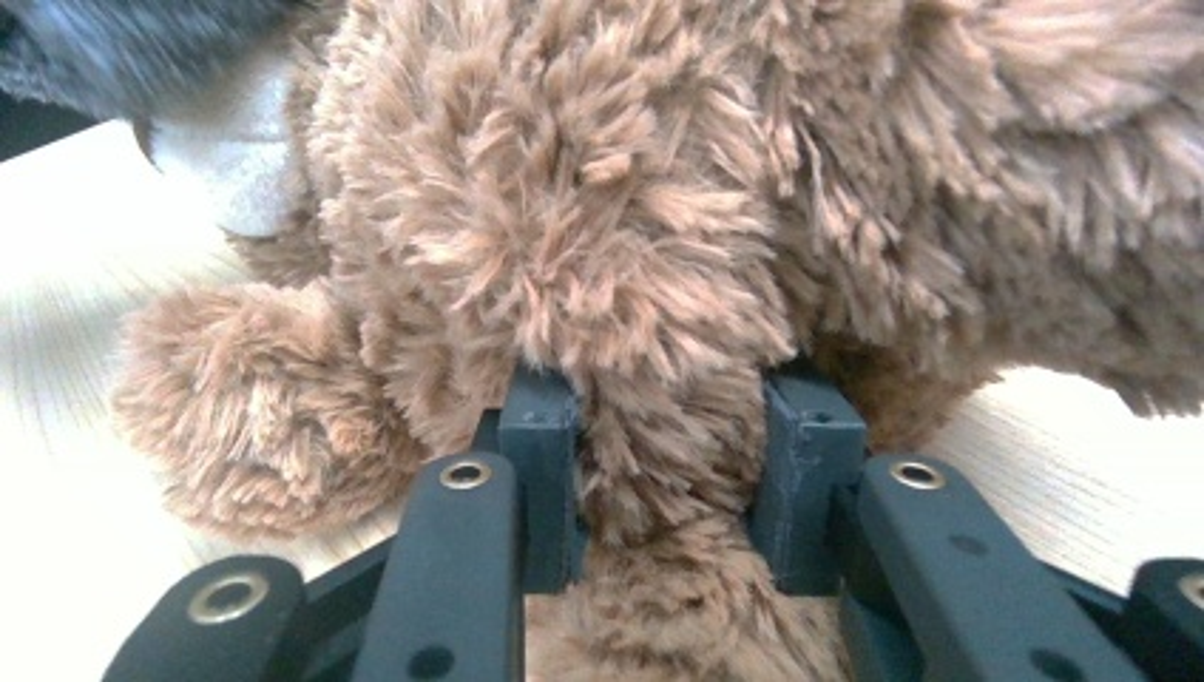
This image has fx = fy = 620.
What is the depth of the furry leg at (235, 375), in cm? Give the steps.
Actual size ≈ 5.7 cm
Opposite edges: (193, 290), (311, 527)
Apparent size = sqrt((311 - 193)^2 + (527 - 290)^2) = 265 px
Distance from the camera = focal length * actual size / apparent size = 620 * 5.7 / 265 = 13.3 cm
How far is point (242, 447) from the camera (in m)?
0.13
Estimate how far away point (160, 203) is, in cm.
32.1
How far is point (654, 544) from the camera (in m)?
0.09
